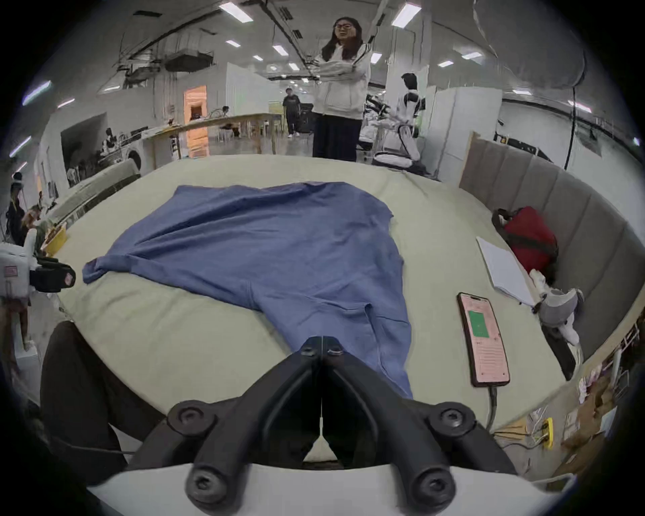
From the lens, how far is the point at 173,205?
1.417 feet

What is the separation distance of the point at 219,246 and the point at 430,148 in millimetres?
3955

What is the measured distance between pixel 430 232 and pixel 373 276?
0.260m

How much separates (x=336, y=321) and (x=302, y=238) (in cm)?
17.8

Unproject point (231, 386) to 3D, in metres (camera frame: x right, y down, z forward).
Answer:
(-0.100, 0.140, 0.162)

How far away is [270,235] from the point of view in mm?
353

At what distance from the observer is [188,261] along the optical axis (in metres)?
0.281

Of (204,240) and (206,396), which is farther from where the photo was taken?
(204,240)

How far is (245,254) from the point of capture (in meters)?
0.305

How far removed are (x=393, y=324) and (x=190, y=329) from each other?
26.9 cm

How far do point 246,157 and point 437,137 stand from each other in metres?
3.394

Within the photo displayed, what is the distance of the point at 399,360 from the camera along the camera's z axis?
0.197 meters

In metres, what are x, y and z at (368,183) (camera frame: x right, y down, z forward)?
(0.173, -0.281, 0.671)

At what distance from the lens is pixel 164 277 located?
25.0 cm

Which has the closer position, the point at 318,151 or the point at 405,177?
the point at 405,177

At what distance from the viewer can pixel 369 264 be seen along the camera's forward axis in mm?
309

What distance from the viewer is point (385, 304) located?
25.2 cm

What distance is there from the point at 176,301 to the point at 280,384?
256 millimetres

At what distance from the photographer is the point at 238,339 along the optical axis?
20.6 cm

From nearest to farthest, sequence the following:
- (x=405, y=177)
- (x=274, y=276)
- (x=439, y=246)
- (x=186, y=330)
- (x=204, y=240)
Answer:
1. (x=186, y=330)
2. (x=274, y=276)
3. (x=204, y=240)
4. (x=439, y=246)
5. (x=405, y=177)

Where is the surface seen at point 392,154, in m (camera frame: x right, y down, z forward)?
(0.937, -1.405, 2.222)

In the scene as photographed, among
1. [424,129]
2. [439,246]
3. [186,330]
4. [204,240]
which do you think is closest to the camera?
[186,330]

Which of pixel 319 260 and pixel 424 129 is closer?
pixel 319 260
